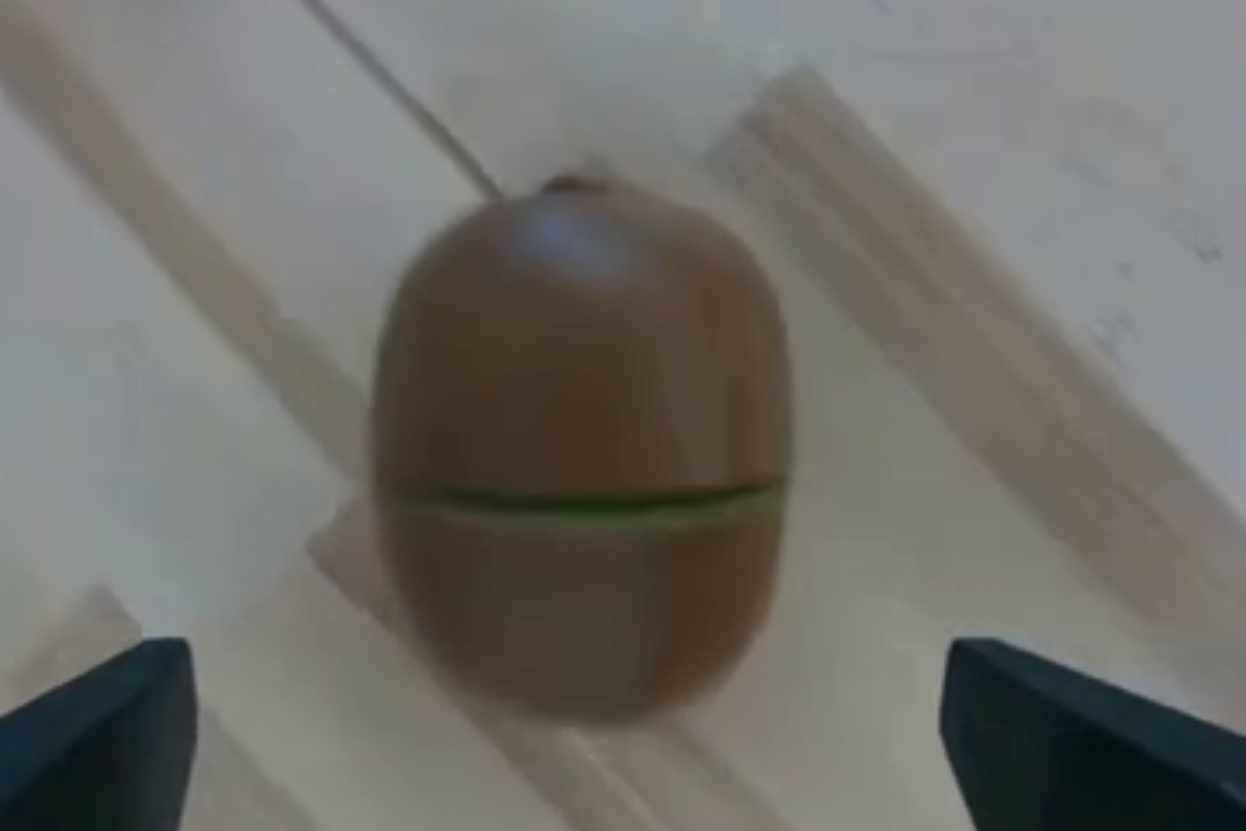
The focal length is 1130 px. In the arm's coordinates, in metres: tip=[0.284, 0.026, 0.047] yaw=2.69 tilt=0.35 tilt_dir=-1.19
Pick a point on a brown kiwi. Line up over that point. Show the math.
Brown kiwi: pixel (576, 444)
Going straight down, the gripper lands at: (631, 639)
Gap right in the picture ~ -0.005 m
Gap up in the picture ~ 0.022 m
Picture right, in the arm's axes = (cos(yaw), sin(yaw)) = (cos(2.69), sin(2.69)) = (-0.900, 0.436)
Picture up, in the arm's axes = (-sin(yaw), cos(yaw)) = (-0.436, -0.900)
Move = gap right * picture right + gap up * picture up = -0.005 * (-0.900, 0.436) + 0.022 * (-0.436, -0.900) = (-0.005, -0.022) m
New position = tip + move = (0.284, 0.026) + (-0.005, -0.022) = (0.279, 0.004) m
Distance to move = sqrt((-0.005)**2 + (-0.022)**2) = 0.023 m
Lined up to begin with (within 0.02 m)? 0.023 >= 0.02, so no
